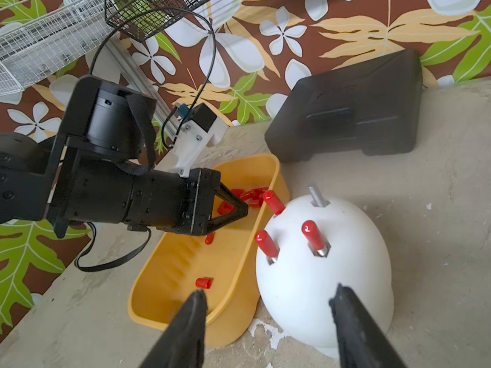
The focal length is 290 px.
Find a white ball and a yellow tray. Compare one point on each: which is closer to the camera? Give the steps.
White ball: pixel (300, 282), depth: about 20.7 cm
Yellow tray: pixel (183, 259), depth: about 42.3 cm
Comparison: 20.7 < 42.3
Answer: white ball
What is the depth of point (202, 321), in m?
0.086
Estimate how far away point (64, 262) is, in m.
0.668
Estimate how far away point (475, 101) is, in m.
0.407
